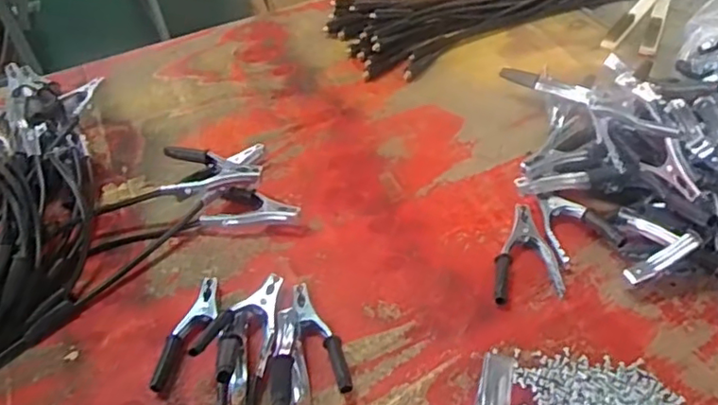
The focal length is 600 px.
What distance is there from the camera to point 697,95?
708mm

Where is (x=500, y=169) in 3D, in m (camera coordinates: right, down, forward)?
(0.204, -0.047, 0.868)

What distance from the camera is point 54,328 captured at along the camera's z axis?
2.344 feet

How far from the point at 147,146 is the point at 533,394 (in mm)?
684

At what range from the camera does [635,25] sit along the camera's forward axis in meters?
1.09

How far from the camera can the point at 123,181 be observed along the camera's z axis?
898mm

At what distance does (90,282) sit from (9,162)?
0.25 metres

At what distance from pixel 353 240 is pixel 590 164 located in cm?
32.7

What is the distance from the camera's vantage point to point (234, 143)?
0.94 m

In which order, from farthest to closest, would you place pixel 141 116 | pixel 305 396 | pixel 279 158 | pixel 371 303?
pixel 141 116, pixel 279 158, pixel 371 303, pixel 305 396

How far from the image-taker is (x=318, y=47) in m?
1.11

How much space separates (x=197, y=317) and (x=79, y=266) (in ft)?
0.61

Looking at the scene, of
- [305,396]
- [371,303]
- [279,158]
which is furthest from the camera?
[279,158]

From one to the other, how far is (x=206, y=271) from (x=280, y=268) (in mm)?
94

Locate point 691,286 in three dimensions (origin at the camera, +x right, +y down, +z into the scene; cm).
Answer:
(39.2, 9.9, 70.9)

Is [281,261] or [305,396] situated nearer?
[305,396]

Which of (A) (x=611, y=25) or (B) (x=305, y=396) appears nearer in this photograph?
(B) (x=305, y=396)

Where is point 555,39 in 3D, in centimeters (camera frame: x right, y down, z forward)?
(36.1, -29.9, 110.1)

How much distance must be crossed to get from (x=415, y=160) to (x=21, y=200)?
552 mm

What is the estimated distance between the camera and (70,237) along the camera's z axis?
0.80 m

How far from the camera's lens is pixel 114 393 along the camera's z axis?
650mm

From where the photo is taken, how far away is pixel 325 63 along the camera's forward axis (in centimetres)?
107.5

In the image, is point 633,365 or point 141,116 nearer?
point 633,365
